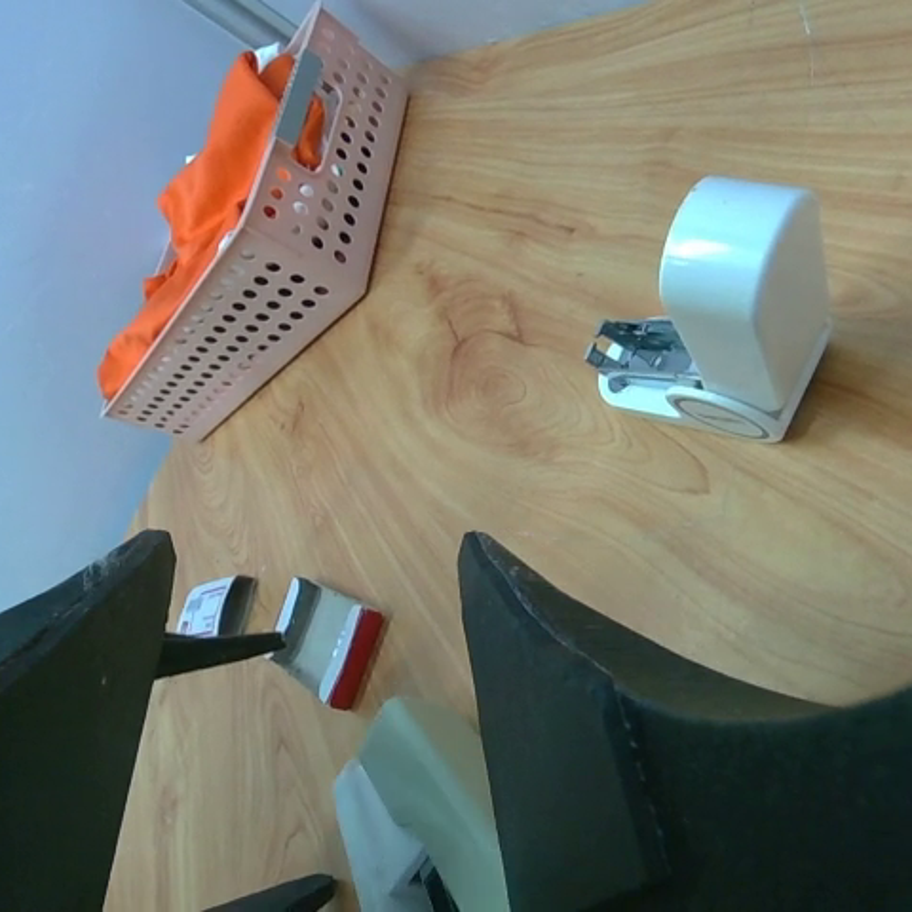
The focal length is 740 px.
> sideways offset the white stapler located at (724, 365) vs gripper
Right by 0.077 m
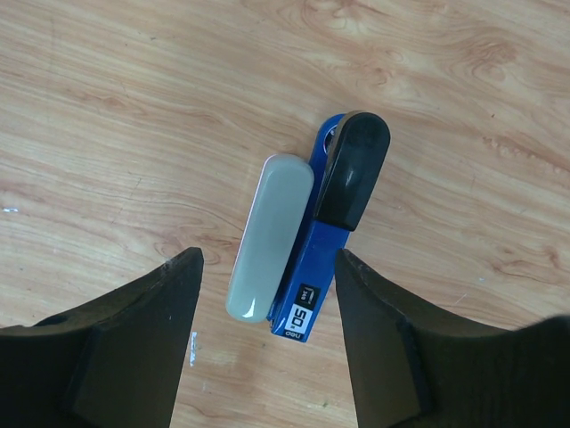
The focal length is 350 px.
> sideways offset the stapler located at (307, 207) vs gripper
Right by 0.021 m
